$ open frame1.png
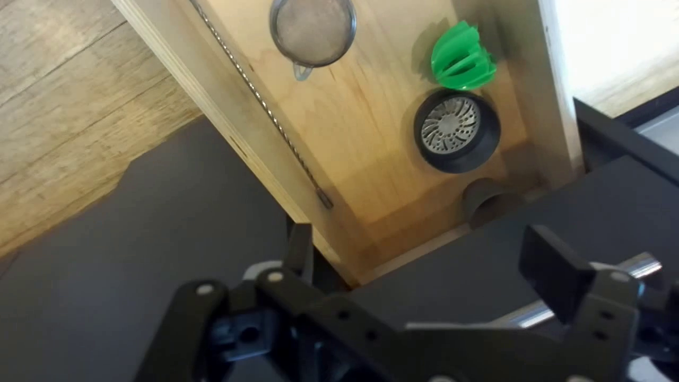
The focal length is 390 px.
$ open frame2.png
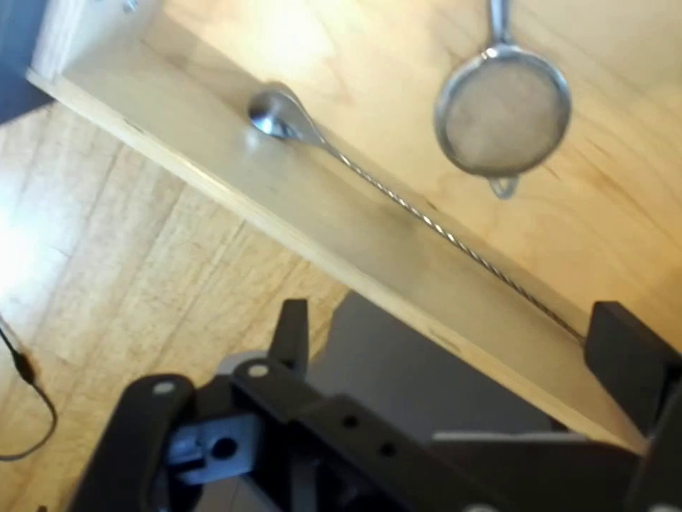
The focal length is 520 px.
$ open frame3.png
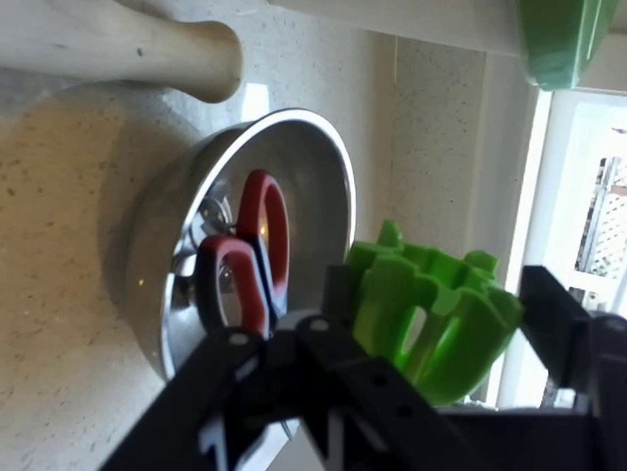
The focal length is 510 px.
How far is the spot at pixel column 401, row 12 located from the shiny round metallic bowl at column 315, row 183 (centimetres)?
14.0
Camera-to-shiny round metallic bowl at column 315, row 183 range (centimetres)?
38.2
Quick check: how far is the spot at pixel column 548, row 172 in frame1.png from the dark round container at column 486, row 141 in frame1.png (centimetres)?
9.7
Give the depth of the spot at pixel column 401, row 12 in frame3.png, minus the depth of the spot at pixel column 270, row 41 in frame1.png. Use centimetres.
-7.1
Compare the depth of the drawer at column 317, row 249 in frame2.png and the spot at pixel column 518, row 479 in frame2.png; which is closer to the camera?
spot at pixel column 518, row 479 in frame2.png
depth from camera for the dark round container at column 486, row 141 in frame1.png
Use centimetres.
42.4
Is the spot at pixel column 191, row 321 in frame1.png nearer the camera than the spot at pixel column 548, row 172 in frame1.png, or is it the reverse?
spot at pixel column 191, row 321 in frame1.png
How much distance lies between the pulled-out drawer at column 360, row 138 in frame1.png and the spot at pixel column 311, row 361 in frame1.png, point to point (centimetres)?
34.4
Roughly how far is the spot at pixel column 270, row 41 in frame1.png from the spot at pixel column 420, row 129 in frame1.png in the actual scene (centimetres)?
17.4
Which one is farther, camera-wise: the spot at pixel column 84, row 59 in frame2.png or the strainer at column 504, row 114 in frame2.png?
strainer at column 504, row 114 in frame2.png
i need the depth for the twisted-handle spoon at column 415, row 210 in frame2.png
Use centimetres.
34.3
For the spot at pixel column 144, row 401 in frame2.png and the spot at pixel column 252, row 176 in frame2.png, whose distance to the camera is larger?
spot at pixel column 252, row 176 in frame2.png
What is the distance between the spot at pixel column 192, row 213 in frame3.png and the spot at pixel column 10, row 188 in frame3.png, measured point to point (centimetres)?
8.2
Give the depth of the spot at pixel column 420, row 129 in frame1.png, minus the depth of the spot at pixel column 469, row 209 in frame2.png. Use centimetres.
7.1
